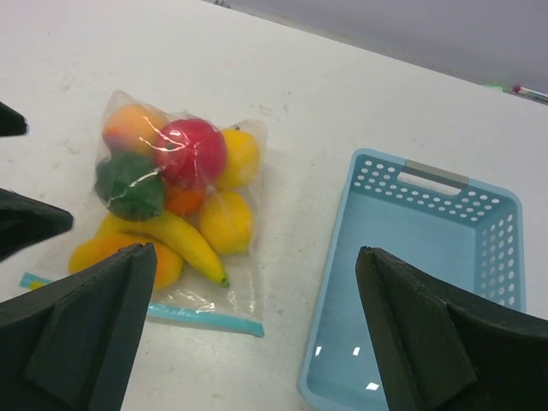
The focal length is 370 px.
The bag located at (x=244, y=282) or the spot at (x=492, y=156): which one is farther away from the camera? The spot at (x=492, y=156)
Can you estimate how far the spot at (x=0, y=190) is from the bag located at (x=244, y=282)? 31.6 cm
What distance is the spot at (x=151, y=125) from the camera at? 39.0 cm
